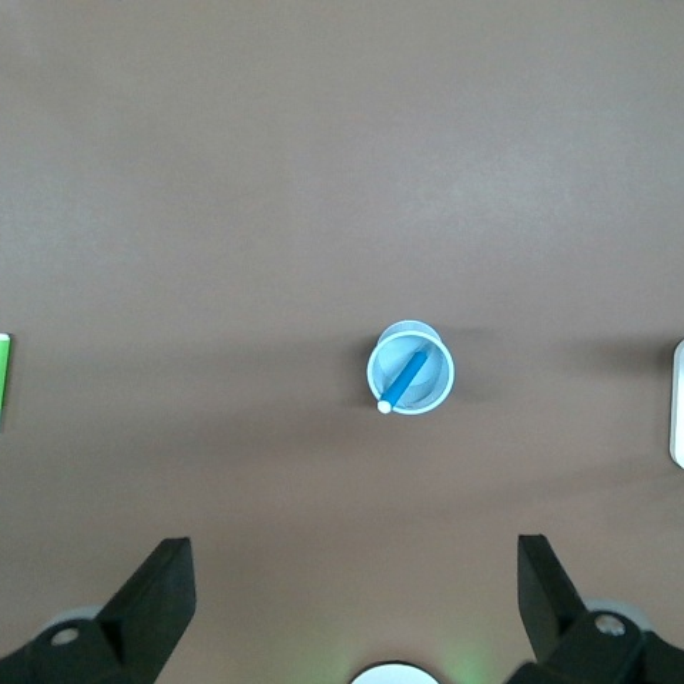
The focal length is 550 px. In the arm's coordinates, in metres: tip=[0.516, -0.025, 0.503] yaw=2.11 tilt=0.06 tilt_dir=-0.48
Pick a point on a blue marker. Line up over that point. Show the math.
Blue marker: at (391, 398)
Where the gripper would land: (402, 332)
Error right in the picture: about -0.009 m
Error up in the picture: about -0.058 m
Picture right, in the arm's axes = (cos(yaw), sin(yaw)) = (cos(2.11), sin(2.11)) = (-0.513, 0.858)
Picture up, in the arm's axes = (-sin(yaw), cos(yaw)) = (-0.858, -0.513)
Move = error right * picture right + error up * picture up = -0.009 * (-0.513, 0.858) + (-0.058) * (-0.858, -0.513) = (0.054, 0.022) m
Target = tip + move = (0.516, -0.025) + (0.054, 0.022) = (0.570, -0.003) m
Distance to move = sqrt(0.054^2 + 0.022^2) = 0.058 m
Lined up already (within 0.02 m)? 0.058 >= 0.02, so no
